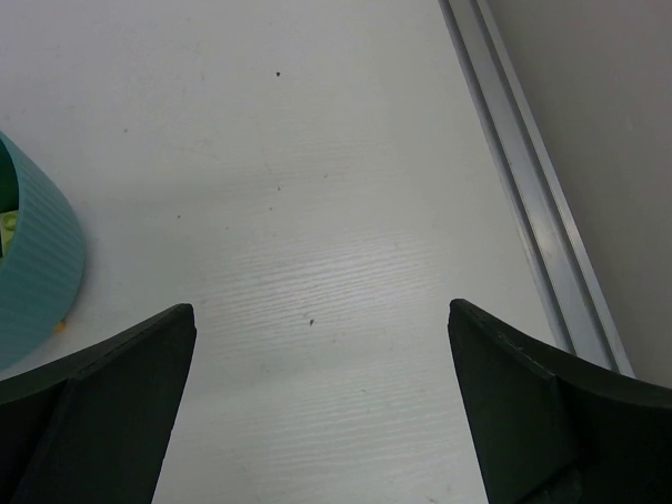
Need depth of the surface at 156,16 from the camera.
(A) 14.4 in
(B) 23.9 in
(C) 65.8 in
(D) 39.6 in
(A)
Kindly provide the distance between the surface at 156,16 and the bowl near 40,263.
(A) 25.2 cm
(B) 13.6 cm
(A)
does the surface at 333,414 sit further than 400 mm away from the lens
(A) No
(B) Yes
(A)
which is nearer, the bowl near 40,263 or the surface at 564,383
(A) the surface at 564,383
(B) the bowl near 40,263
(A)
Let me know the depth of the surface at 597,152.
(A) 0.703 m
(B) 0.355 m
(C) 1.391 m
(B)
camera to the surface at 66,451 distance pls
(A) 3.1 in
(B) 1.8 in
(A)
